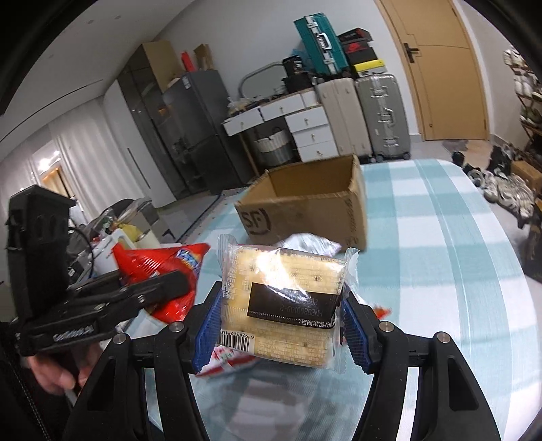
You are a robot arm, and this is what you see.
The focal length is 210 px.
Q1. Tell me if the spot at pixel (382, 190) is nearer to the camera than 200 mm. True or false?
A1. false

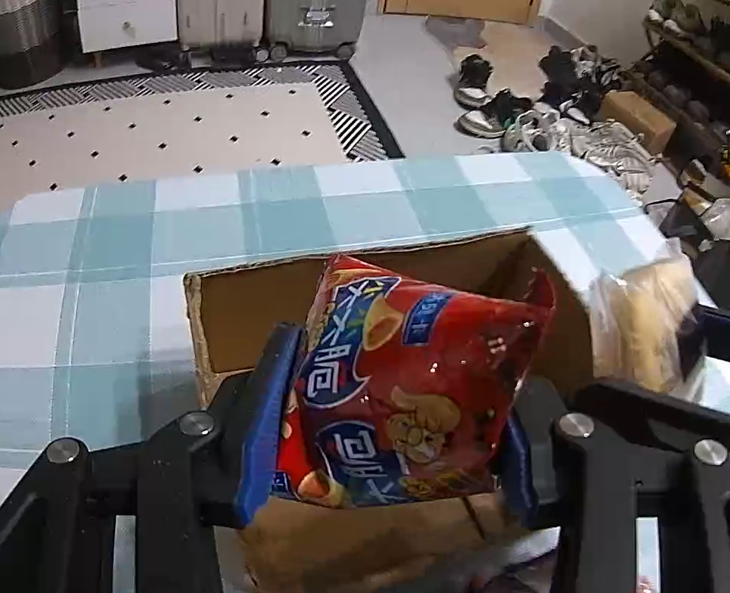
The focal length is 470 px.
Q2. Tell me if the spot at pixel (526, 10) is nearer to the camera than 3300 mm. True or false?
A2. true

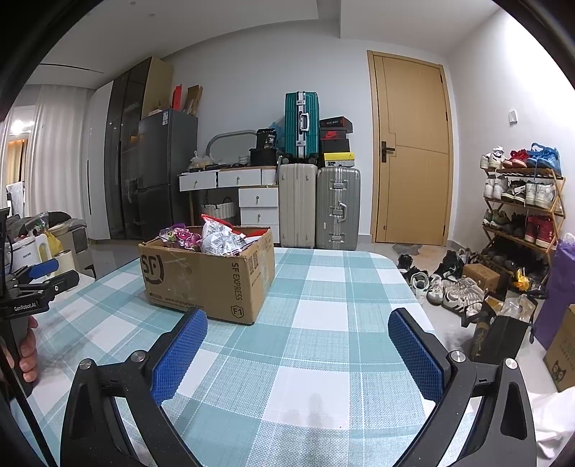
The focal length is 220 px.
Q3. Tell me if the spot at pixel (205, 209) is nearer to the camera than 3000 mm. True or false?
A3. true

